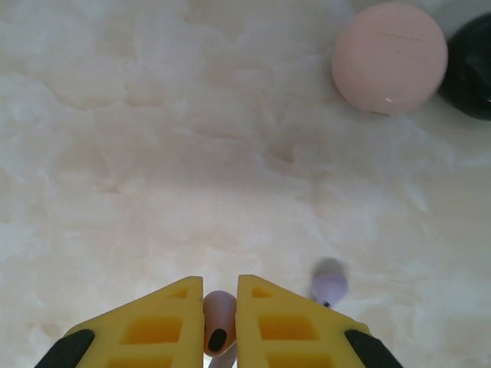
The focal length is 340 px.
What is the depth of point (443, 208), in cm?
16.2
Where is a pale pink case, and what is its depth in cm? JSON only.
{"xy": [389, 58], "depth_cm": 14.4}
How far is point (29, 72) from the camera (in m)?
0.166
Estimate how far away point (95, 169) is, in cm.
16.5
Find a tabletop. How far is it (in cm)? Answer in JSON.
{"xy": [116, 129], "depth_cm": 16.5}
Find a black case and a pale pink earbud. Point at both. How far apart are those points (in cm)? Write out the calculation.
Black case: pixel (471, 65), depth ≈ 14.4 cm
Pale pink earbud: pixel (217, 323), depth ≈ 8.2 cm
Gap across the image ≈ 13.8 cm
Depth gap = 14.4 - 8.2 = 6.2 cm
Straight-line distance = √(gap across the image² + depth gap²) = √(13.8² + 6.2²) = 15.1 cm
